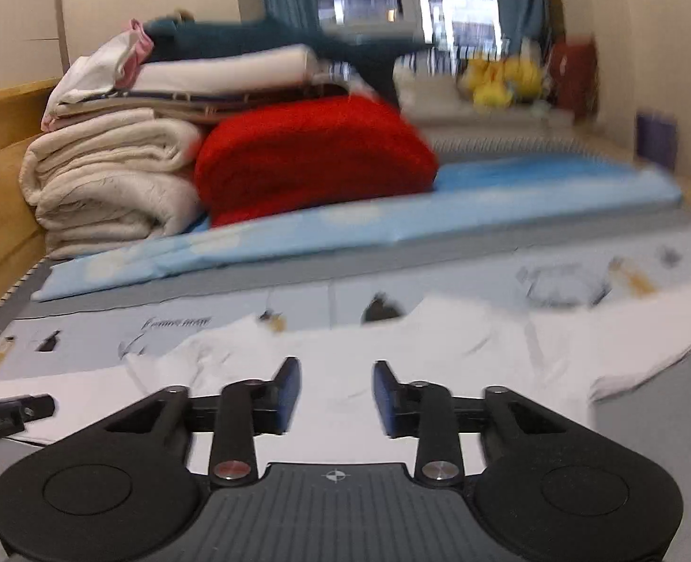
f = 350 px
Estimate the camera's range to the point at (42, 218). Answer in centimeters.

About 73.8 cm.

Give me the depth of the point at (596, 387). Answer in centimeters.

It's roughly 30.4 cm from the lens.

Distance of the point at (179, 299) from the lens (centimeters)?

Approximately 56.6 cm.

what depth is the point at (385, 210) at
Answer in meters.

0.725 m, roughly.

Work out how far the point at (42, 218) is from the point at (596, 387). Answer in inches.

Looks like 50.0 in.

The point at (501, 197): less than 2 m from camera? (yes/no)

Yes

